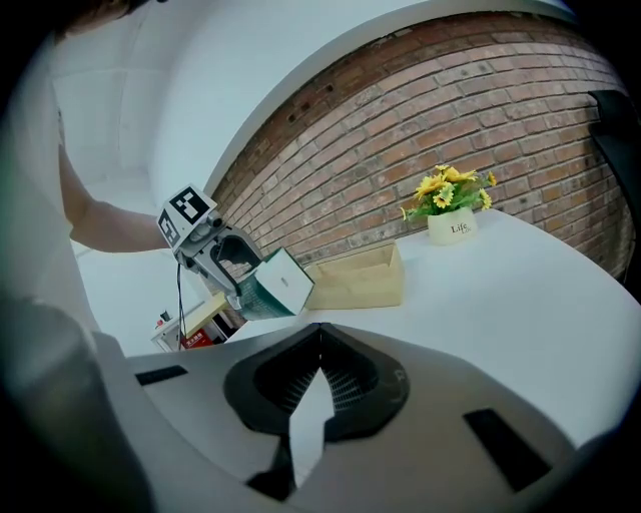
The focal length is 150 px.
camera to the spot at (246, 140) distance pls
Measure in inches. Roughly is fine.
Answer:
It's about 22 inches away.
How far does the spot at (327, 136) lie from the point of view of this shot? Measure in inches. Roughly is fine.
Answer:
19 inches.
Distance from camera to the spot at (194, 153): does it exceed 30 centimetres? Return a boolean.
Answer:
true
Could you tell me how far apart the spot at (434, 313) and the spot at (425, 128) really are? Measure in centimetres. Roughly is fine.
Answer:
About 52 centimetres.
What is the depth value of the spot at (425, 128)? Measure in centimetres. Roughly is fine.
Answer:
Approximately 33 centimetres.
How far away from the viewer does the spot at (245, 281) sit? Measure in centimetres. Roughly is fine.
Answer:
20 centimetres, roughly.
